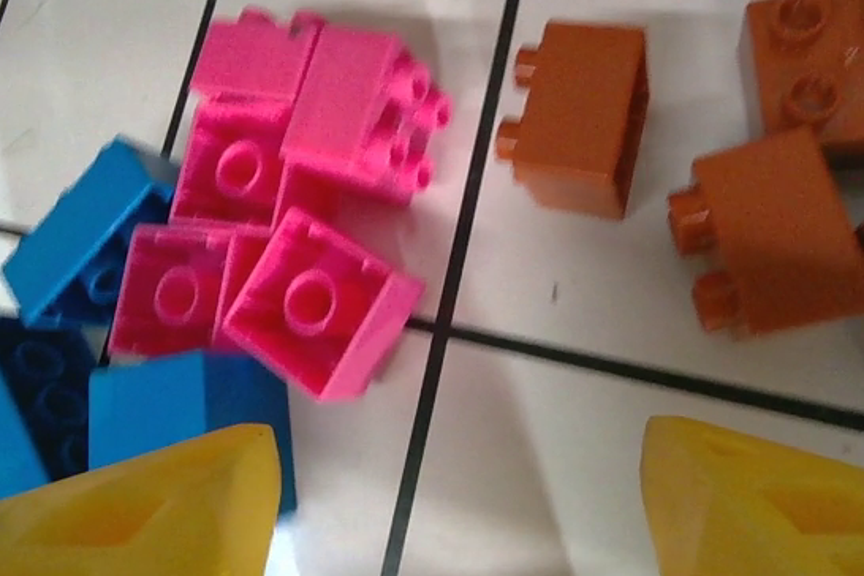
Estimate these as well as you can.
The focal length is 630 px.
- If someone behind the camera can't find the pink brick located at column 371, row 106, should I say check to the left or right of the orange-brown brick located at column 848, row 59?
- Left.
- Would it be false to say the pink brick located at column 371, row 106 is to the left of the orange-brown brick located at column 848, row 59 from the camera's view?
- No.
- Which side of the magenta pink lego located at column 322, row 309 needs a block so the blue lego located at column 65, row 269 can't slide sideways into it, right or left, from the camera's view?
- Left.
